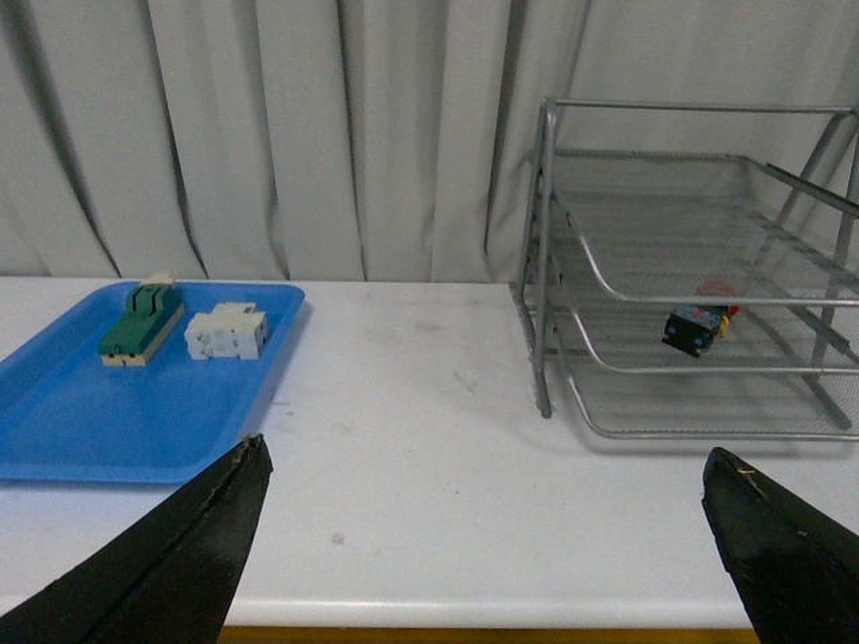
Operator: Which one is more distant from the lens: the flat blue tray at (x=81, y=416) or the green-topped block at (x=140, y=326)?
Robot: the green-topped block
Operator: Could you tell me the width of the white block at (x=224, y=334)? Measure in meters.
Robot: 0.084 meters
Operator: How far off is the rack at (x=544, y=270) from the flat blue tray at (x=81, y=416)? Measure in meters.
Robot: 0.461 meters
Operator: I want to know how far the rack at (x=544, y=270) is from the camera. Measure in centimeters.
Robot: 51.3 centimeters
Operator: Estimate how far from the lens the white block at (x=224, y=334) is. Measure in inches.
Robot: 22.3 inches
